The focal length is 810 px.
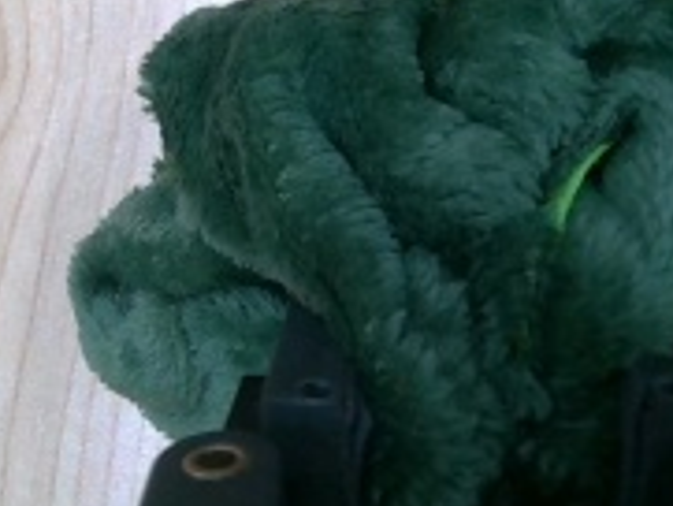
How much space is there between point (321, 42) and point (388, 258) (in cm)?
2.3

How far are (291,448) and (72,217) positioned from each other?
0.358 feet

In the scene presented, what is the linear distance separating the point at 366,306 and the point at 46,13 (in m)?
0.125

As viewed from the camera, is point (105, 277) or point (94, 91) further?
point (94, 91)

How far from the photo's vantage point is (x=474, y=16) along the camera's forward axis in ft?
0.262

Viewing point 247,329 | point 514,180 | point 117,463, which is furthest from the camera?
point 117,463

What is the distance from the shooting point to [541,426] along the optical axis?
3.17 inches

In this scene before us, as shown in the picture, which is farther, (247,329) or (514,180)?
(247,329)

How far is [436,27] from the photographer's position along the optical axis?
3.23 inches

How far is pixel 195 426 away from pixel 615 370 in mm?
58

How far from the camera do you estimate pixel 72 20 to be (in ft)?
0.564

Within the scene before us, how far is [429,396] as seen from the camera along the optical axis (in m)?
0.078

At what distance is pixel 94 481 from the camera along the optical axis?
16.4 centimetres

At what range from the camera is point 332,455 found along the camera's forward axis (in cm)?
7.4

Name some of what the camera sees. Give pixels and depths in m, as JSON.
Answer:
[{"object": "plush toy", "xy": [466, 232], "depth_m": 0.076}]

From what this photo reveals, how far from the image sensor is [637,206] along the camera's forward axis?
0.080 m

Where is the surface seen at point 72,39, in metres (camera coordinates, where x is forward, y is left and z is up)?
(0.172, 0.054, 0.044)

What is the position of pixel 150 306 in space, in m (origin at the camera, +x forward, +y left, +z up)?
(0.108, 0.024, -0.007)
